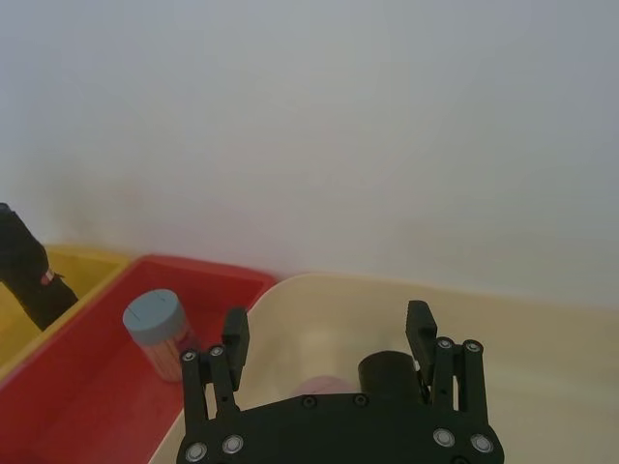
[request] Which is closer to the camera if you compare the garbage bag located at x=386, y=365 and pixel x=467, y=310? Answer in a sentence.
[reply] It's the garbage bag located at x=386, y=365.
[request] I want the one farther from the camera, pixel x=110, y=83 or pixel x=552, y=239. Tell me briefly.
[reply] Pixel x=110, y=83, by depth.
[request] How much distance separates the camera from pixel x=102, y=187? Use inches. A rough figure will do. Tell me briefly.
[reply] About 16 inches from the camera.
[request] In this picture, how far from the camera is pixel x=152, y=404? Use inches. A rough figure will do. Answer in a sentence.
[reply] It's roughly 14 inches from the lens.
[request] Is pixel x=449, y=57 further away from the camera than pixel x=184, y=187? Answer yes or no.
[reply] no
